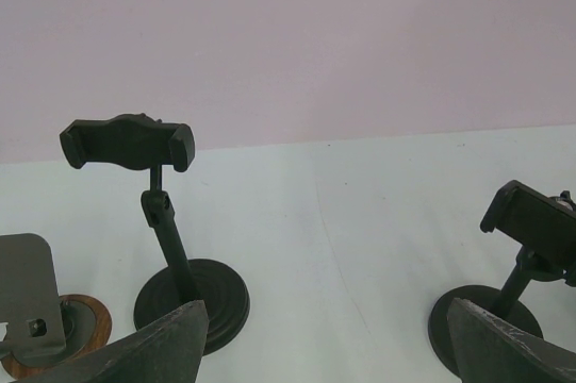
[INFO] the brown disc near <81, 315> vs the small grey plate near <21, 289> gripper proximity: the small grey plate
